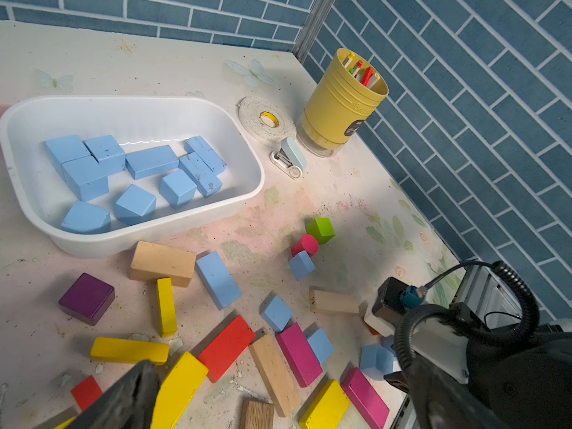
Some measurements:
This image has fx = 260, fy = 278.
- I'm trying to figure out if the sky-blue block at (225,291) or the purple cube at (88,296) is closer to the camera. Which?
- The purple cube.
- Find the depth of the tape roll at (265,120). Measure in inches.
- 20.2 inches.
